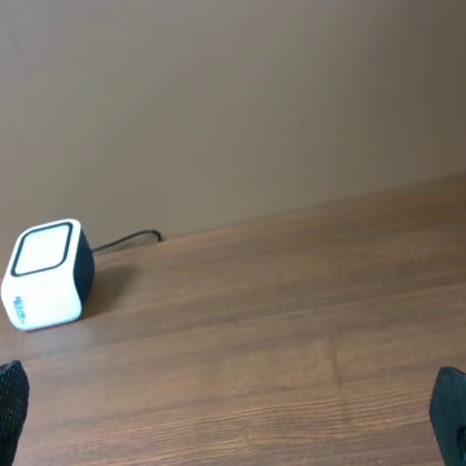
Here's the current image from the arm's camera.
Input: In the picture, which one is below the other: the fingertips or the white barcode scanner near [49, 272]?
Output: the fingertips
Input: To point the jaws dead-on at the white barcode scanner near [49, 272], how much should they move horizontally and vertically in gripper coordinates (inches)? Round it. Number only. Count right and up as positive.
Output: [-8, -7]
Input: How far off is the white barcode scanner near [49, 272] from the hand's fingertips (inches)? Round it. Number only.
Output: 17
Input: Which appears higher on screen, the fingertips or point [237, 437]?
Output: the fingertips
